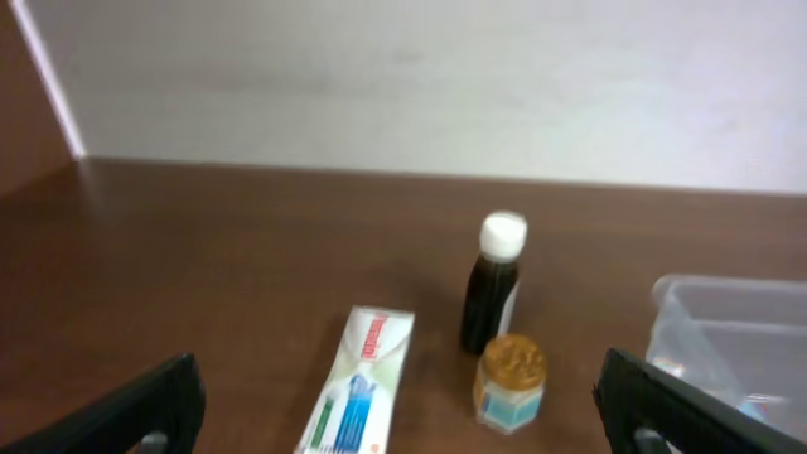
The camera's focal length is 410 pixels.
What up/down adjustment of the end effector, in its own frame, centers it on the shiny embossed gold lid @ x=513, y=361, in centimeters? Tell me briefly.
Move 12.2 cm down.
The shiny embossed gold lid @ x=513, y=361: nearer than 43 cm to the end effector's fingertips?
Yes.
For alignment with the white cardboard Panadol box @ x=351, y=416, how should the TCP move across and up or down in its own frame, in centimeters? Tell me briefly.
The gripper should go 3.2 cm left and 14.0 cm down.
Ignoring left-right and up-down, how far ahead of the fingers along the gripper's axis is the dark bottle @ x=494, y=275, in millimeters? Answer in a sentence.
The approach depth from the fingertips to the dark bottle @ x=494, y=275 is about 178 mm.
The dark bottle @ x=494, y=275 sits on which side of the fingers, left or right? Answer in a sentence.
With respect to the fingers, the dark bottle @ x=494, y=275 is located on the right.
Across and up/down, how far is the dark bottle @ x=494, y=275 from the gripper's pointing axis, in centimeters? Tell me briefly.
Go 6.5 cm right and 8.8 cm down.
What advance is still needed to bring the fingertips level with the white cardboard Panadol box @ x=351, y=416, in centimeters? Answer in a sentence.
The approach-axis offset between the TCP and the white cardboard Panadol box @ x=351, y=416 is 10.1 cm.
